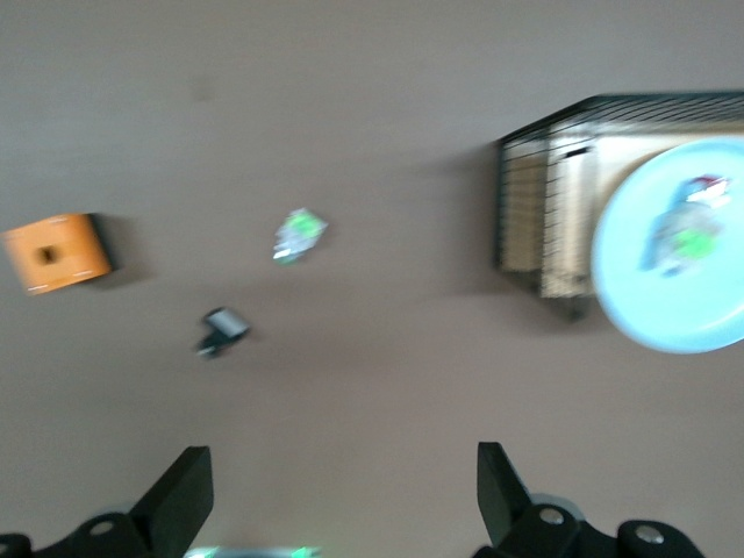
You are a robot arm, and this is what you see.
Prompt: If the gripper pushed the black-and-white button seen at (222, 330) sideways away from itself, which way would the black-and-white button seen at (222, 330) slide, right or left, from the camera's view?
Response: Left

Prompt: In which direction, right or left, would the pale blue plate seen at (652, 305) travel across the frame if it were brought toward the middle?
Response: Left

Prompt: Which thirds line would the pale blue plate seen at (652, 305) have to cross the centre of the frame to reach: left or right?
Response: Left

